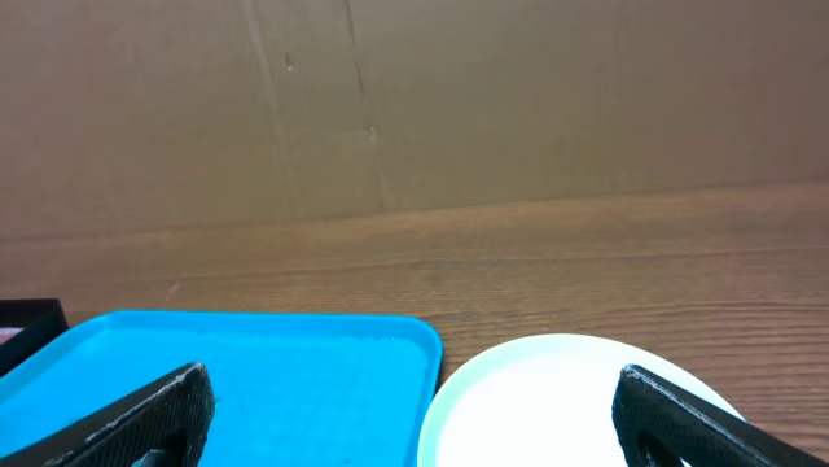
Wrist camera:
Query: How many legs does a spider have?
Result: Eight legs
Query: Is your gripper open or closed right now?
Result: Your gripper is open, with its two fingers wide apart.
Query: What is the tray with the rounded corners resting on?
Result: It is resting on a wooden surface.
Query: Which side of the fingers is the tray located at 259,322 on, and how far over?
Result: For the tray located at 259,322: 151 millimetres left.
Query: Along the approach axis only, how far from the fingertips to the tray located at 259,322?
Result: About 268 millimetres, forward only.
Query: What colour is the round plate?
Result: White
Query: lateral offset of the plate located at 544,402 from the end effector's fingertips.
Result: 90 millimetres right, approximately.
